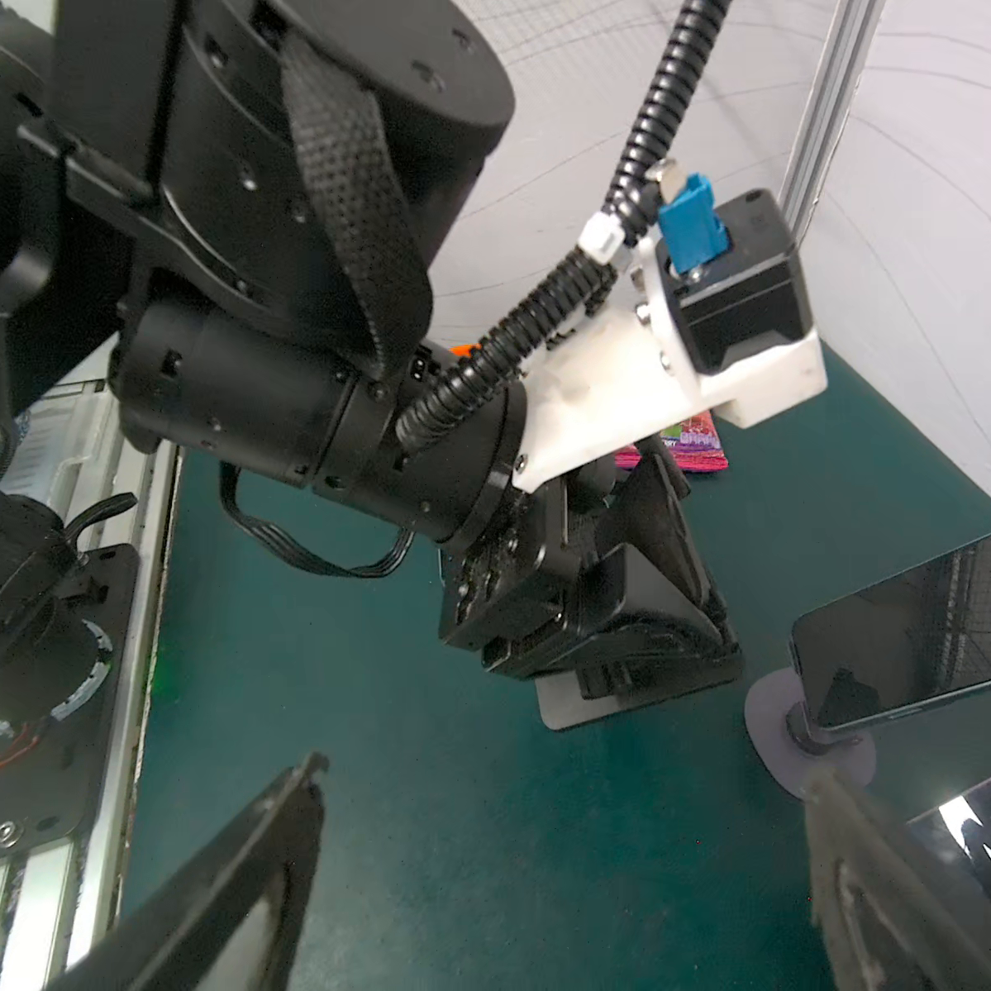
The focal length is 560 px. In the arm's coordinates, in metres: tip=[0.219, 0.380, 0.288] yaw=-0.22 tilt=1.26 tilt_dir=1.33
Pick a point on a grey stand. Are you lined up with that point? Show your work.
Grey stand: pixel (795, 748)
Spot straight below the gripper: (516, 984)
Error right in the picture: about 0.180 m
Error up in the picture: about 0.112 m
Picture right, in the arm's axes = (cos(yaw), sin(yaw)) = (cos(-0.22), sin(-0.22)) = (0.976, -0.218)
Picture up, in the arm's axes = (-sin(yaw), cos(yaw)) = (0.218, 0.976)
Move = error right * picture right + error up * picture up = 0.180 * (0.976, -0.218) + 0.112 * (0.218, 0.976) = (0.200, 0.070) m
Goal = tip + move = (0.219, 0.380) + (0.200, 0.070) = (0.419, 0.450) m
Distance to move = sqrt(0.200^2 + 0.070^2) = 0.212 m
Lined up (within 0.02 m)? 0.212 >= 0.02, so no
